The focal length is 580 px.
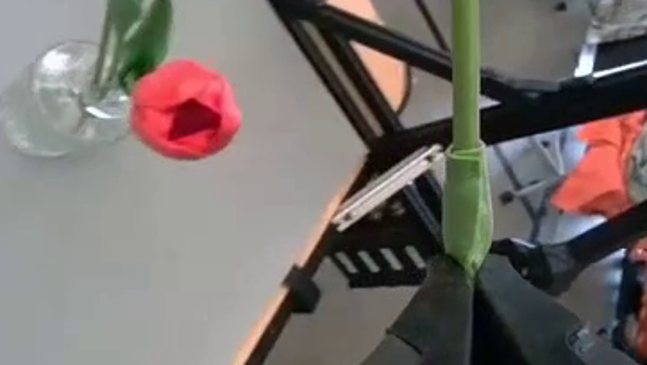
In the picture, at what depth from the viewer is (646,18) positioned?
3.714 metres

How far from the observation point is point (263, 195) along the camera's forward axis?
594 mm

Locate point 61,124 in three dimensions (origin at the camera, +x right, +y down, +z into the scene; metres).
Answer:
(-0.168, -0.038, 0.408)

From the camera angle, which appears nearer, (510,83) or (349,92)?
(510,83)

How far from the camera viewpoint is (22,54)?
1.501ft

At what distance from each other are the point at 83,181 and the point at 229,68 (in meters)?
0.183

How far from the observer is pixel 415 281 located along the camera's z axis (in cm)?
84.4

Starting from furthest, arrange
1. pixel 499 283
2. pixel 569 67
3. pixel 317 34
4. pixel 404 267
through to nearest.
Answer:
pixel 569 67
pixel 404 267
pixel 317 34
pixel 499 283

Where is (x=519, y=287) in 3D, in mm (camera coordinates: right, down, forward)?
(30, 16, 85)

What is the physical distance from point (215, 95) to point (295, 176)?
0.441 m

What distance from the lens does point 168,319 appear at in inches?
19.89

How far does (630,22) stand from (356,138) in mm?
3886

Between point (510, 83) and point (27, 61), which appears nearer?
point (27, 61)

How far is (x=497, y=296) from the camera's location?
0.270 ft

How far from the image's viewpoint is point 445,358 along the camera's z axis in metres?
0.065

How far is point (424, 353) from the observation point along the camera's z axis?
67 mm

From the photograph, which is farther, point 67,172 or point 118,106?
point 67,172

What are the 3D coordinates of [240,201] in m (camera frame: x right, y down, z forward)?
(-0.077, 0.018, 0.574)

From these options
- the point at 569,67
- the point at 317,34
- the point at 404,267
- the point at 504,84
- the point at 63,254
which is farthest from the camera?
the point at 569,67

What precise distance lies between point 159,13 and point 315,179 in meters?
0.421

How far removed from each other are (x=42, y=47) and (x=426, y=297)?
18.10 inches

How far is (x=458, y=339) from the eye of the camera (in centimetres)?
7.0

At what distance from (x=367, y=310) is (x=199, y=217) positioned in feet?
4.732
